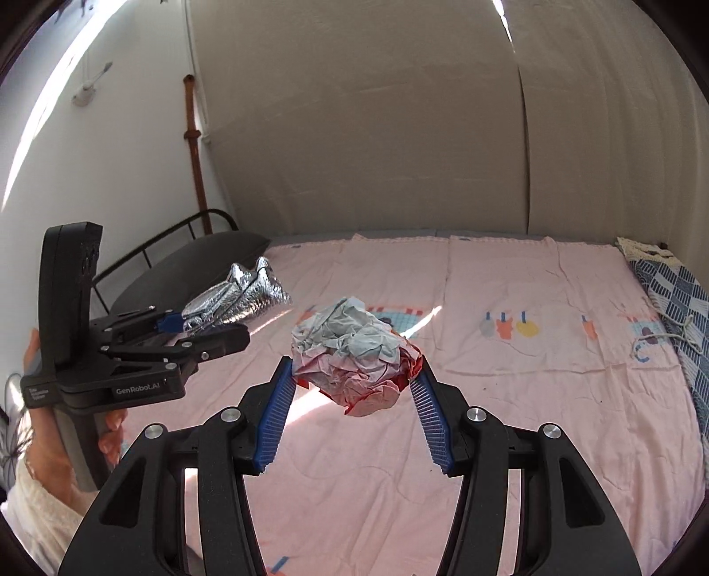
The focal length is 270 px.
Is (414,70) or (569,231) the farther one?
(569,231)

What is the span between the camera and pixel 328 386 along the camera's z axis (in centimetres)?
10.4

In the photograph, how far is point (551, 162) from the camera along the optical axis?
0.55 metres

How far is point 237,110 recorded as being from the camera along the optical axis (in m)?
0.83

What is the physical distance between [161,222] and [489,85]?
1231 mm

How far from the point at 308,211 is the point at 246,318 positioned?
884 mm

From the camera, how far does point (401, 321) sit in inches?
20.06

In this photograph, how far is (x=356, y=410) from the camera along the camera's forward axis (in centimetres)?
10.5

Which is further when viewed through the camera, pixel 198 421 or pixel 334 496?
pixel 198 421

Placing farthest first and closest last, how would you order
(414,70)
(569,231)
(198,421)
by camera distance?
(569,231), (414,70), (198,421)

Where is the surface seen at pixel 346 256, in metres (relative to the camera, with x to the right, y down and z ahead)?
(-0.004, -0.115, 0.788)

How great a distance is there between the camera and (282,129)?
82.2cm

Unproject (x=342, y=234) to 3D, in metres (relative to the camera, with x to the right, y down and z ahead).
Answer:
(-0.019, -0.224, 0.972)

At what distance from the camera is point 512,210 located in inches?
27.31

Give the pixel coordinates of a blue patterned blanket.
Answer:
(674,301)

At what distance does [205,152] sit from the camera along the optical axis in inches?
39.39

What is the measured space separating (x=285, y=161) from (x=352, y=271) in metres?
0.53

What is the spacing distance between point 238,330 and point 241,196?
109.1cm
